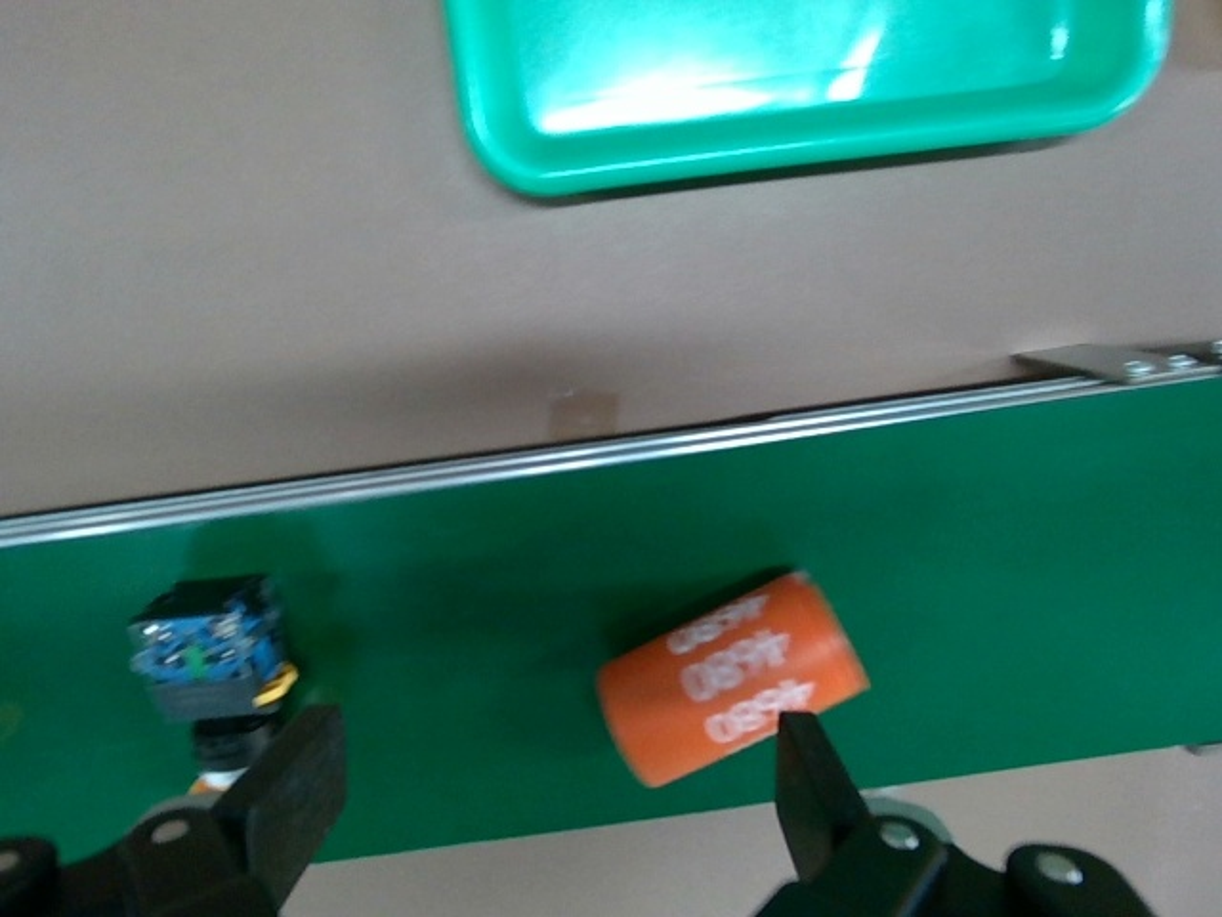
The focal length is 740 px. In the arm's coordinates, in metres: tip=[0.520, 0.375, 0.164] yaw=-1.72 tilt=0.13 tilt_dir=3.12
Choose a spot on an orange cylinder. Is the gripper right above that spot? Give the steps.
Orange cylinder: pixel (732, 677)
Where the gripper would land: (576, 565)
Gap right in the picture: about 0.049 m
Gap up in the picture: about -0.025 m
Picture right, in the arm's axes = (cos(yaw), sin(yaw)) = (cos(-1.72), sin(-1.72)) = (-0.149, -0.989)
Picture up, in the arm's axes = (-sin(yaw), cos(yaw)) = (0.989, -0.149)
Move = gap right * picture right + gap up * picture up = 0.049 * (-0.149, -0.989) + (-0.025) * (0.989, -0.149) = (-0.032, -0.045) m
Target = tip + move = (0.520, 0.375) + (-0.032, -0.045) = (0.488, 0.330) m
Length of the move = sqrt((-0.032)^2 + (-0.045)^2) = 0.055 m
Lined up (within 0.02 m)? 0.055 >= 0.02, so no
